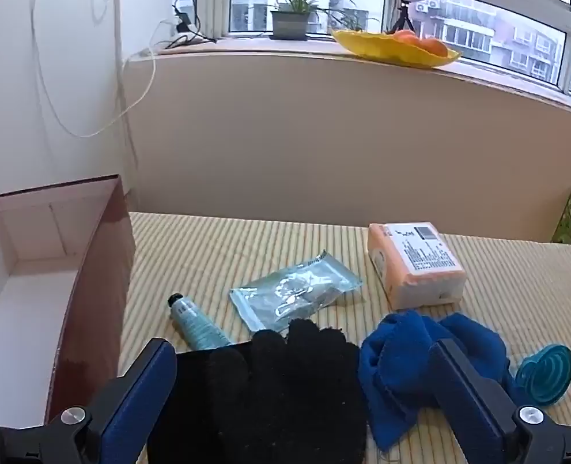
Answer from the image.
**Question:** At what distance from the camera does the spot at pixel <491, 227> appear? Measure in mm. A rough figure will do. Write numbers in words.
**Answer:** seven hundred ninety millimetres

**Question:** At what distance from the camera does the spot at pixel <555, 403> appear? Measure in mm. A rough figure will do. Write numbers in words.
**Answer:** two hundred thirty-nine millimetres

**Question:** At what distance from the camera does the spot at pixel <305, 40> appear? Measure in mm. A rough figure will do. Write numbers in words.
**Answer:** one thousand one hundred fifty millimetres

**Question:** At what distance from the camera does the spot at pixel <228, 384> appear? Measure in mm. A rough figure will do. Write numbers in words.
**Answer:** two hundred thirty-one millimetres

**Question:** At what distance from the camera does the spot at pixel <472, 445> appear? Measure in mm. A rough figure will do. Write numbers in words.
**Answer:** sixty-seven millimetres

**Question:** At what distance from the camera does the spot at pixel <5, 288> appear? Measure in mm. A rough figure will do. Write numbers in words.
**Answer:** three hundred thirty-seven millimetres

